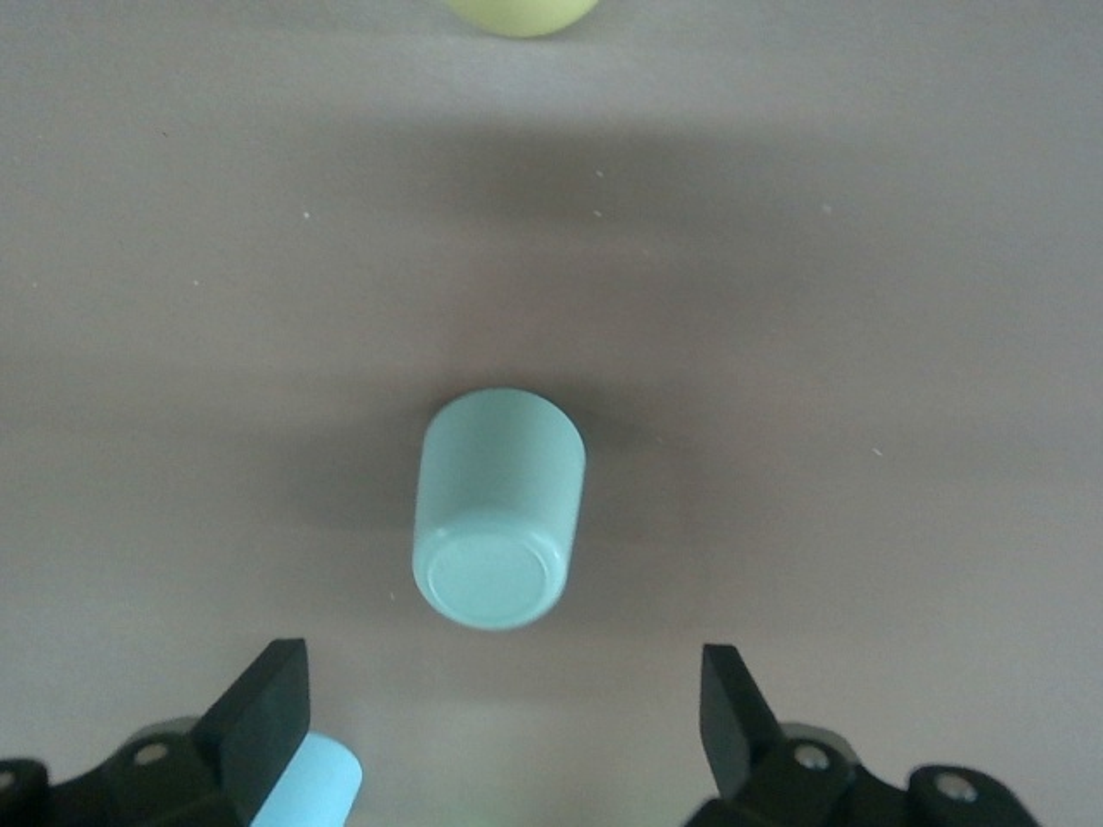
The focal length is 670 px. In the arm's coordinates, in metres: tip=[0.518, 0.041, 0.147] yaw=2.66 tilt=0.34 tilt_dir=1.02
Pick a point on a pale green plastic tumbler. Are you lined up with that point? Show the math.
Pale green plastic tumbler: at (504, 455)
Where the gripper would land: (532, 422)
Error right in the image ≈ -0.011 m
Error up in the image ≈ -0.003 m
Image right, in the arm's axes = (cos(yaw), sin(yaw)) = (cos(2.66), sin(2.66)) = (-0.886, 0.463)
Image up, in the arm's axes = (-sin(yaw), cos(yaw)) = (-0.463, -0.886)
Move = error right * image right + error up * image up = -0.011 * (-0.886, 0.463) + (-0.003) * (-0.463, -0.886) = (0.011, -0.002) m
Goal = tip + move = (0.518, 0.041) + (0.011, -0.002) = (0.529, 0.039) m
Distance to move = sqrt(0.011^2 + (-0.002)^2) = 0.011 m
Lined up (within 0.02 m)? 0.011 < 0.02, so yes
